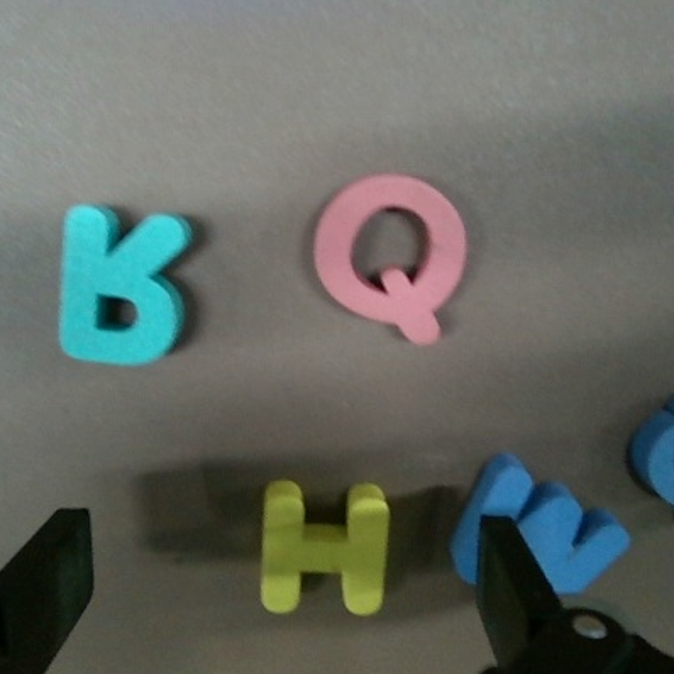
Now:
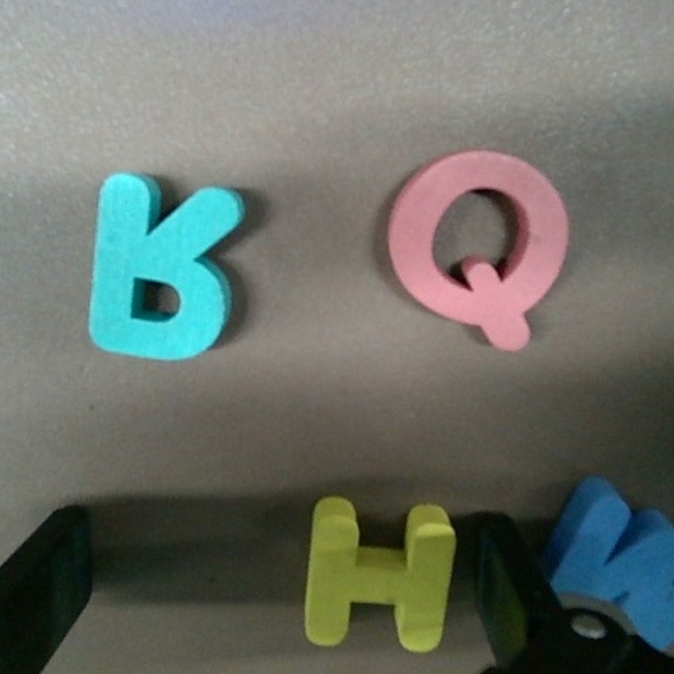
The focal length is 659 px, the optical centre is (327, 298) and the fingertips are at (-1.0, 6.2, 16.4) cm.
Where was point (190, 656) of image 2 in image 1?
[163, 629]
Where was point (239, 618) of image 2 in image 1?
[204, 592]
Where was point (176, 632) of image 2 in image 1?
[150, 608]
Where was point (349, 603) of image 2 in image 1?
[299, 573]
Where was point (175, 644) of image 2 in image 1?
[149, 619]
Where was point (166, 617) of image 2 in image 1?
[140, 594]
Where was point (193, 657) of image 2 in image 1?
[166, 631]
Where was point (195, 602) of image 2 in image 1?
[165, 579]
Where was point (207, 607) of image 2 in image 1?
[175, 583]
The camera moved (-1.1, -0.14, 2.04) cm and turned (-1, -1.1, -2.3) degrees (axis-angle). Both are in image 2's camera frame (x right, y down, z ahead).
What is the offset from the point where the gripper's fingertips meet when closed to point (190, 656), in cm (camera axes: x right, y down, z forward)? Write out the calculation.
In image 1: (163, 629)
Lens distortion: small
Corrected for the turn = (163, 629) rotated by (1, 1.1, 2.3) degrees = (165, 607)
Parallax in y = 607 - 656 = -49 px
Pixels from centre = 607 - 298 = 309 px
Depth = (focal length * move down - pixels from centre * move ahead) / parallax = (659 * (-0.14) - 309 * 2.04) / (-49) = (-92.26 - 630.36) / (-49) = -722.62 / (-49) = 14.7 cm
Right of the camera = (x - centre x) * depth / focal length = (190 - 327) * 14.7 / 659 = -3.1 cm
Down from the camera = (y - centre y) * depth / focal length = (656 - 298) * 14.7 / 659 = 8.0 cm
Offset = (right, down, depth) - fingertips = (-3.1, 8.0, 14.7) - (-1.0, 6.2, 16.4) = (-2.1, 1.8, -1.7) cm
Is that point where the fingertips would close? maybe
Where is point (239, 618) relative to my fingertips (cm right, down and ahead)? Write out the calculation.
In image 1: (204, 592)
Lens distortion: small
Corrected for the turn = (204, 592) rotated by (1, 1.1, 2.3) degrees = (207, 572)
Parallax in y = 572 - 618 = -46 px
Pixels from centre = 572 - 298 = 274 px
Depth = (focal length * move down - pixels from centre * move ahead) / parallax = (659 * (-0.14) - 274 * 2.04) / (-46) = (-92.26 - 558.96) / (-46) = -651.22 / (-46) = 14.2 cm
Right of the camera = (x - centre x) * depth / focal length = (239 - 327) * 14.2 / 659 = -1.9 cm
Down from the camera = (y - centre y) * depth / focal length = (618 - 298) * 14.2 / 659 = 6.9 cm
Offset = (right, down, depth) - fingertips = (-1.9, 6.9, 14.2) - (-1.0, 6.2, 16.4) = (-0.9, 0.7, -2.2) cm
Is that point where the fingertips would close? yes
